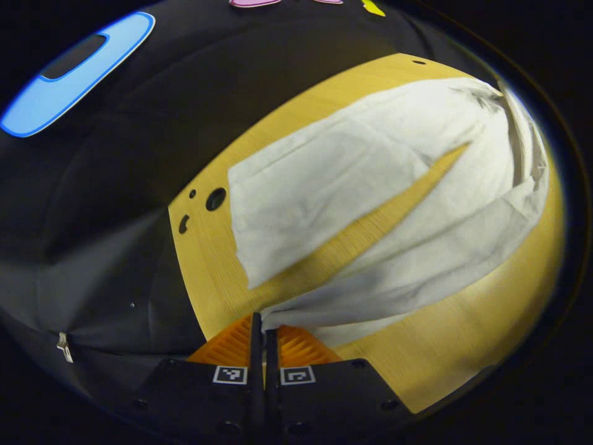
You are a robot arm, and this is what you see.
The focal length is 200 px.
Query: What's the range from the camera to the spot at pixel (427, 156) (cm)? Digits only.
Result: 22.0
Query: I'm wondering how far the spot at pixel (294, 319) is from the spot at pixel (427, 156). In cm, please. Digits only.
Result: 27.9
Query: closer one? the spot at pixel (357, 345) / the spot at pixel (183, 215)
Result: spot at pixel (357, 345)
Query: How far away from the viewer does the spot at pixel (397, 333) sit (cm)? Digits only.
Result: 15.7
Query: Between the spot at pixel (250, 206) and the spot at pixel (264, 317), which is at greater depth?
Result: spot at pixel (250, 206)
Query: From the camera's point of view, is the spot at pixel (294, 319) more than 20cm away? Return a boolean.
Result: false
